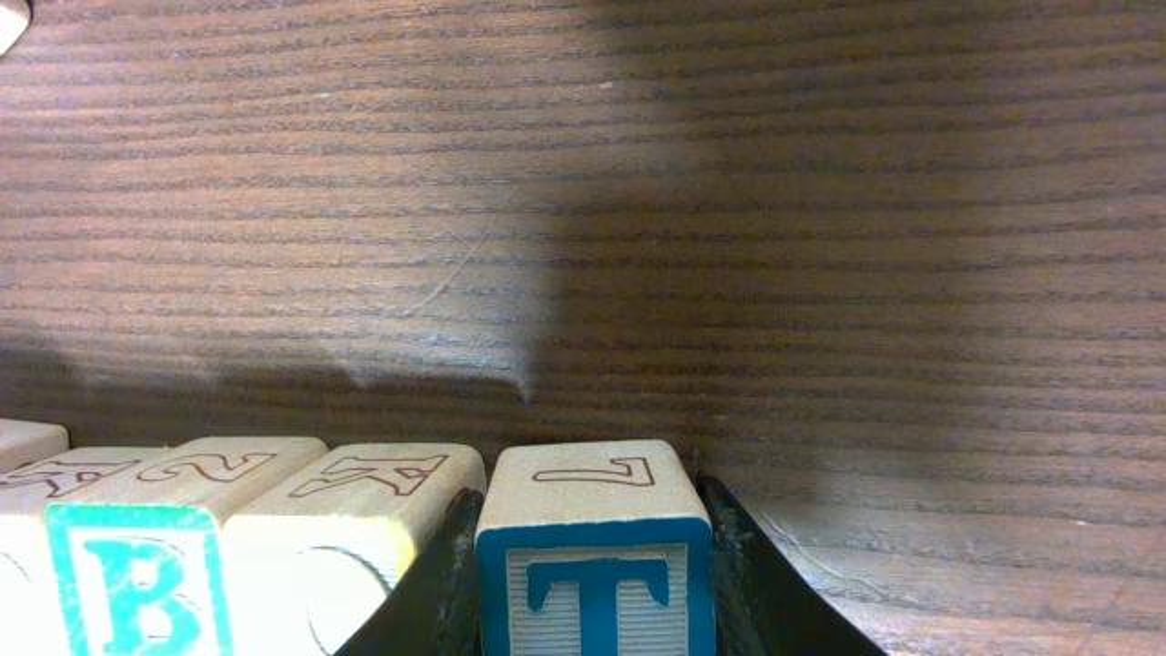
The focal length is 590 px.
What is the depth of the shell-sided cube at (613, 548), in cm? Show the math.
True size ≈ 3.0 cm
Endpoints: (478, 548), (711, 548)
Apparent size = 711 - 478 = 233 px
Distance = focal length · true size / apparent size = 590 · 3.0 / 233 = 7.6 cm
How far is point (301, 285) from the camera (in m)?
0.109
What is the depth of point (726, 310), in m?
0.098
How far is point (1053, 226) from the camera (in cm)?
8.9
